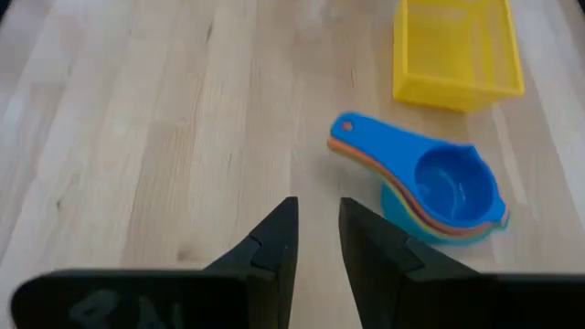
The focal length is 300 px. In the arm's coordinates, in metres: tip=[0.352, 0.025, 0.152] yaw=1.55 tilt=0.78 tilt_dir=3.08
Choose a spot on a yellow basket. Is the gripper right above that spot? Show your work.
Yellow basket: at (458, 69)
Spot straight below the gripper: (296, 262)
Error right in the picture ~ 0.184 m
Error up in the picture ~ 0.210 m
Picture right, in the arm's axes = (cos(yaw), sin(yaw)) = (cos(1.55), sin(1.55)) = (0.021, 1.000)
Picture up, in the arm's axes = (-sin(yaw), cos(yaw)) = (-1.000, 0.021)
Move = error right * picture right + error up * picture up = 0.184 * (0.021, 1.000) + 0.210 * (-1.000, 0.021) = (-0.206, 0.188) m
Goal = tip + move = (0.352, 0.025) + (-0.206, 0.188) = (0.146, 0.213) m
Length of the move = sqrt((-0.206)**2 + 0.188**2) = 0.279 m
Lined up (within 0.02 m)? 0.279 >= 0.02, so no
